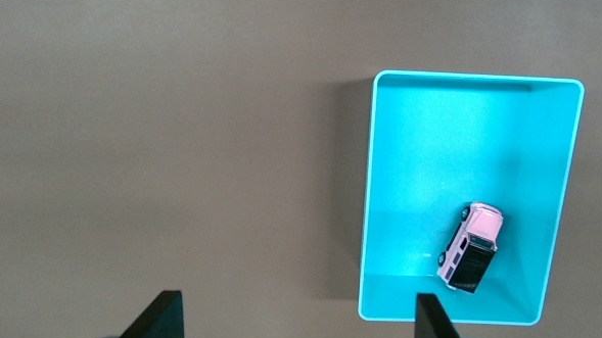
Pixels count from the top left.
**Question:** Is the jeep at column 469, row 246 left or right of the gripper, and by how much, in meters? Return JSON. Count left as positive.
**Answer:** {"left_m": -0.197}

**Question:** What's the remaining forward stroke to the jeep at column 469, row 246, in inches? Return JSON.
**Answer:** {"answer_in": 13.4}

